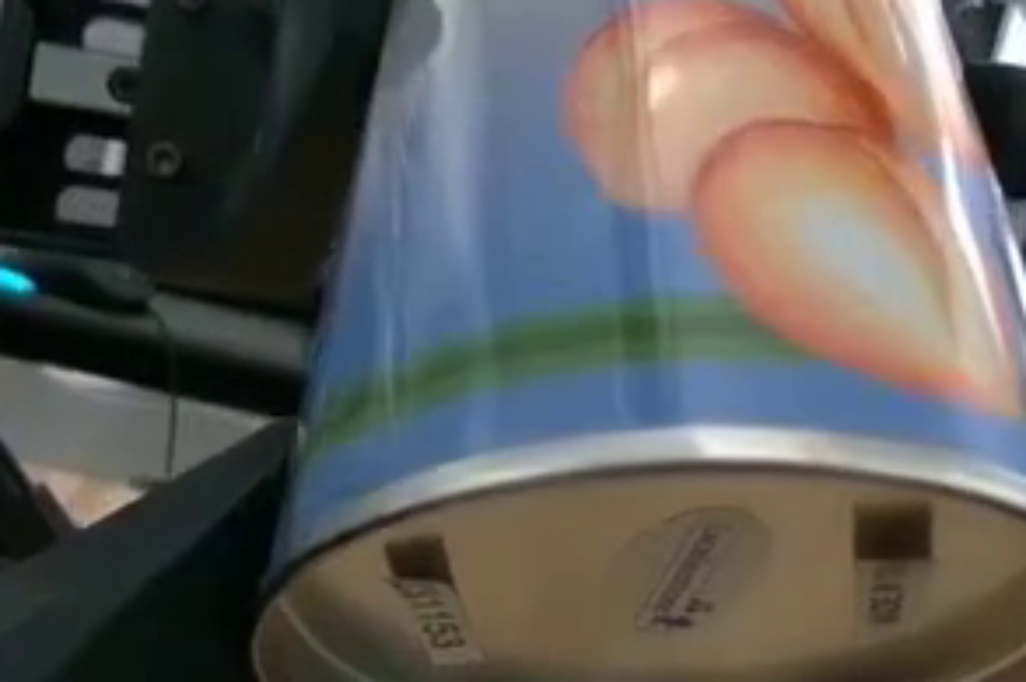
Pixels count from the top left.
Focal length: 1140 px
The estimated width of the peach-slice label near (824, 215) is 2.5 cm.
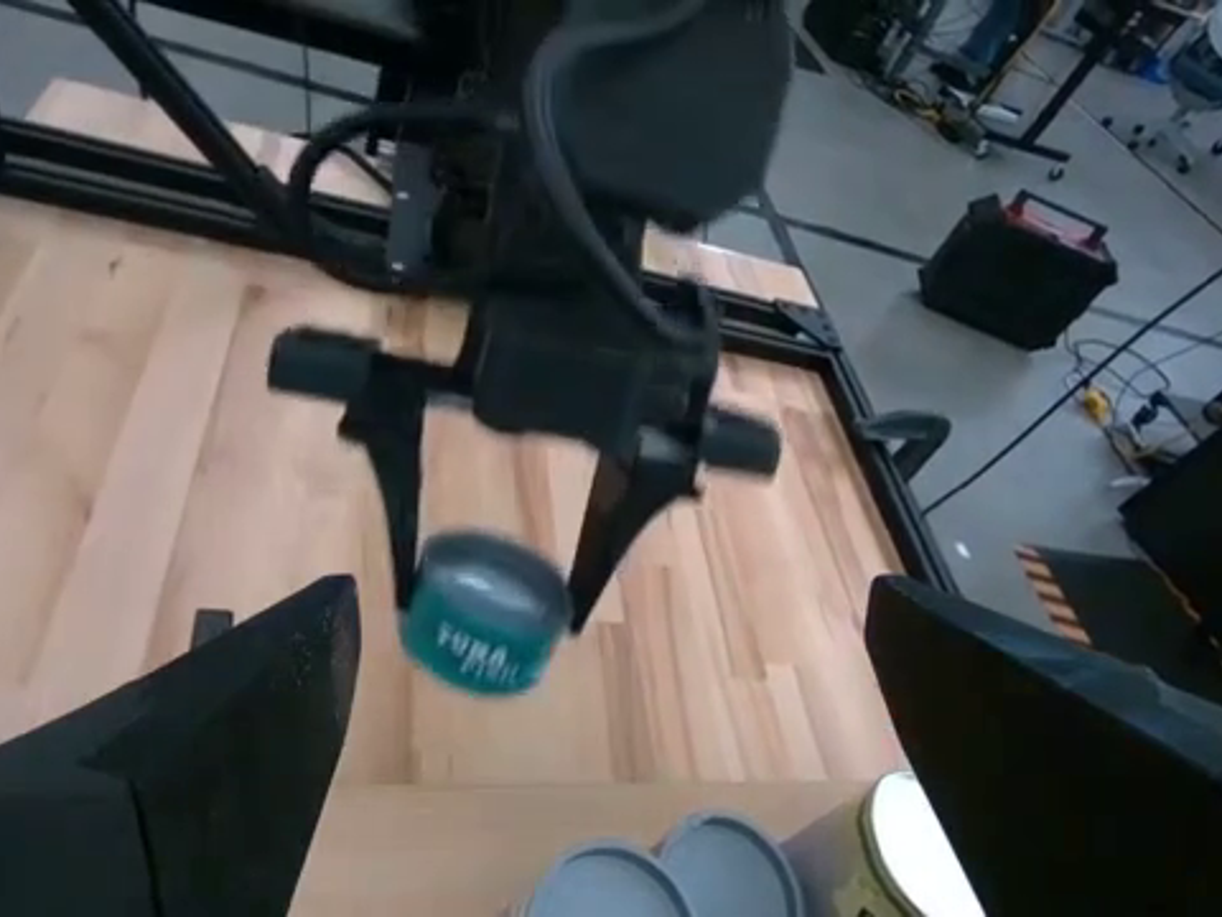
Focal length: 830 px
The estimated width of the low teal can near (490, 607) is 5.6 cm.
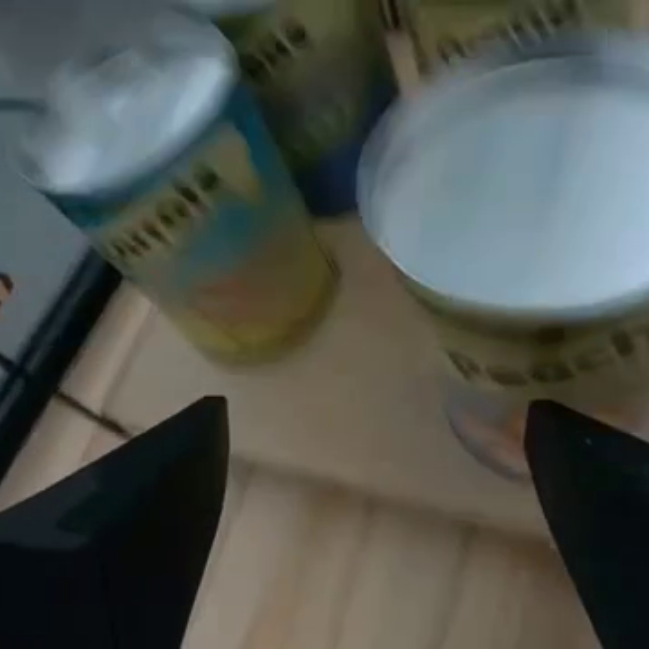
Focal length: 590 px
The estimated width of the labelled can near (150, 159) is 5.9 cm.
